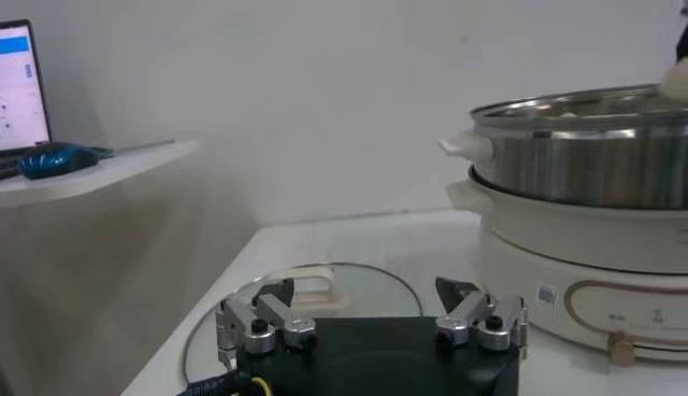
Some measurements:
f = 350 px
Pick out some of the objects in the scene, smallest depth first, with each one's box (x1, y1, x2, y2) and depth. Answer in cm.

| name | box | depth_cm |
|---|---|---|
| stainless steel steamer pot | [441, 85, 688, 209] | 25.9 |
| white electric cooker | [441, 85, 688, 364] | 28.8 |
| glass pot lid | [182, 263, 424, 382] | 40.7 |
| blue computer mouse | [18, 142, 101, 180] | 40.8 |
| laptop | [0, 19, 52, 179] | 64.7 |

